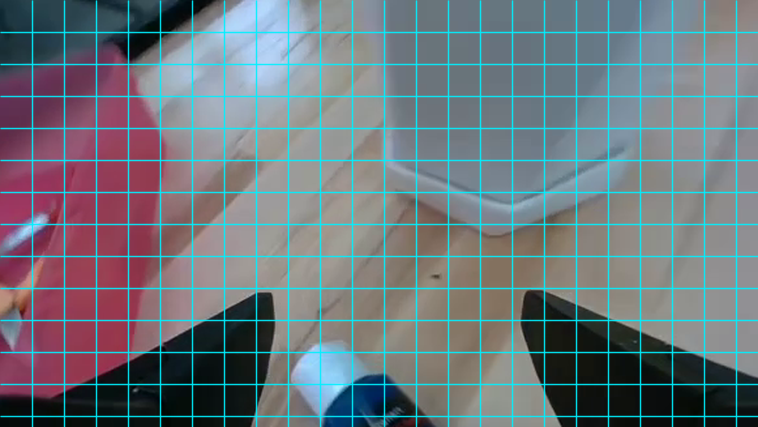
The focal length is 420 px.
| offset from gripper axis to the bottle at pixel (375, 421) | 7 millimeters to the left and 50 millimeters down |
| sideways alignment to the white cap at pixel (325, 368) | 26 millimeters to the left |
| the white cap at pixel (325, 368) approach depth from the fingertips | 36 millimeters |
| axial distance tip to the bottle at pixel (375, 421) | 15 millimeters |
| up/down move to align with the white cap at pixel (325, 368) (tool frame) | 45 millimeters down |
